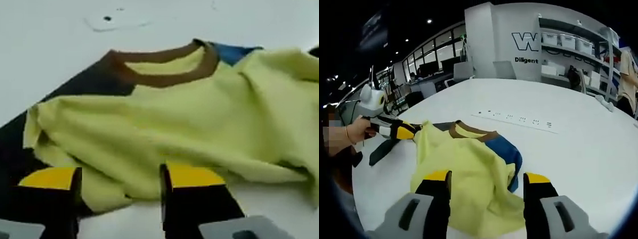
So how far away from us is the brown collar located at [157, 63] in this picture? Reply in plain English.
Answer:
About 24.6 centimetres.
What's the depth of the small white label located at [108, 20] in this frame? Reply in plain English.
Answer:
Looks like 28.2 centimetres.
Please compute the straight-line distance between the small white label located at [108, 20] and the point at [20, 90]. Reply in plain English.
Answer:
15.7 centimetres or so.
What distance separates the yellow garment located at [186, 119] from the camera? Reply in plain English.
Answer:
Approximately 16.7 centimetres.
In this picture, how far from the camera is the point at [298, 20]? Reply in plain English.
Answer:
53.0 centimetres, roughly.
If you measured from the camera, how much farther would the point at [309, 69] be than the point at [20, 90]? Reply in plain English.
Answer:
Something like 5.0 centimetres.
